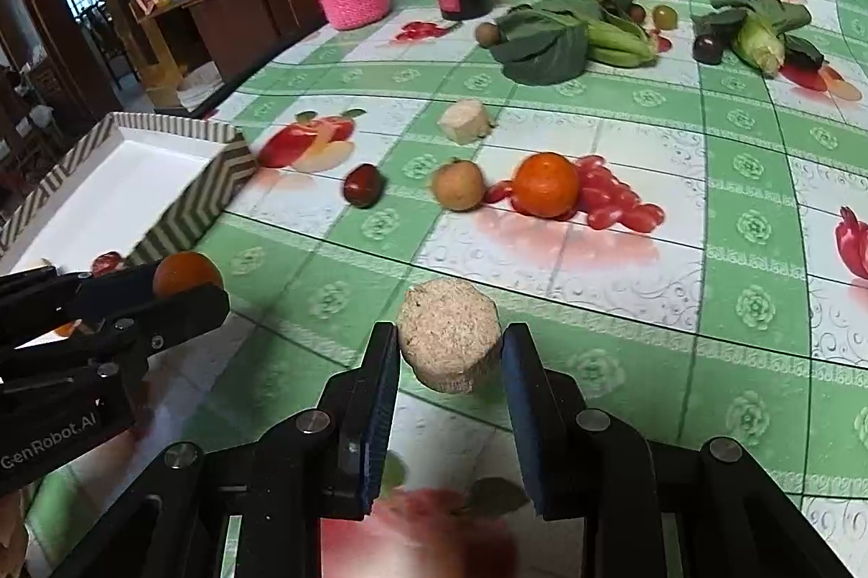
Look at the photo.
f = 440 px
**Question:** Suppose a person claims the date is closer to the lens than the beige cut chunk. Is that person wrong or right?
**Answer:** wrong

**Question:** Counting pixel rows from the top of the image, which of the tan fruit at (457, 184) or the beige cut chunk has the higher row index?
**Answer:** the beige cut chunk

